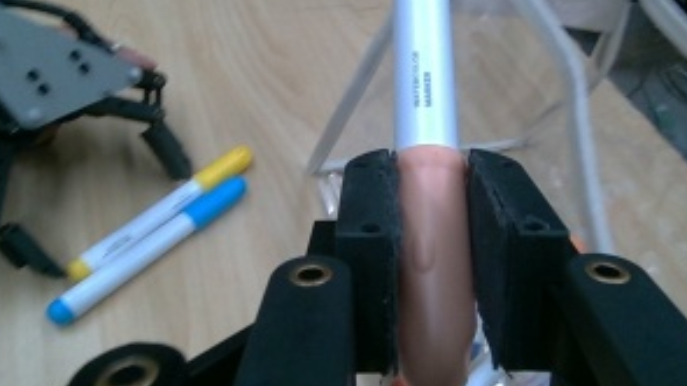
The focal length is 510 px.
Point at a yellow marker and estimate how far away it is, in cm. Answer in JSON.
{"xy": [234, 161], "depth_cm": 35.5}
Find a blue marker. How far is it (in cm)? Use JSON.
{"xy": [220, 198], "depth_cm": 33.4}
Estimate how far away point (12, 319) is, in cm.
27.3
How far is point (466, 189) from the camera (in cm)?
9.9
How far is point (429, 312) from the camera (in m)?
0.09
